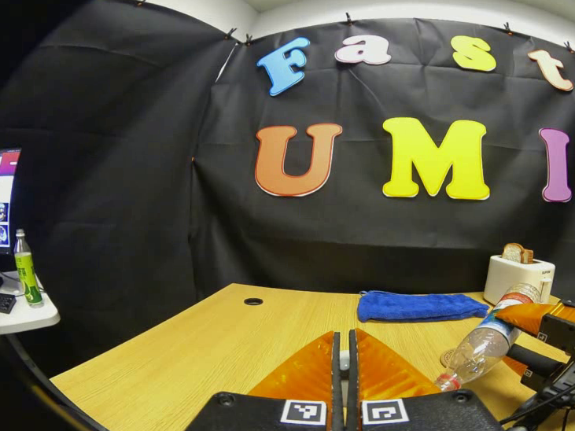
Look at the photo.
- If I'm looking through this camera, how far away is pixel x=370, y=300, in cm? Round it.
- Somewhere near 57 cm.
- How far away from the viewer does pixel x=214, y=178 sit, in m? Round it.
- Its depth is about 0.87 m.
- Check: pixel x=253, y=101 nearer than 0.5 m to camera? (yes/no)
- No.
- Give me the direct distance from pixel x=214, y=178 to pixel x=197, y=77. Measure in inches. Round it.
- Estimated: 21 in.
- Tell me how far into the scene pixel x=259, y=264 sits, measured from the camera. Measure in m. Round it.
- Approximately 0.80 m.
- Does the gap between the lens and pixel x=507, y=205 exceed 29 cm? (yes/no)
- Yes.
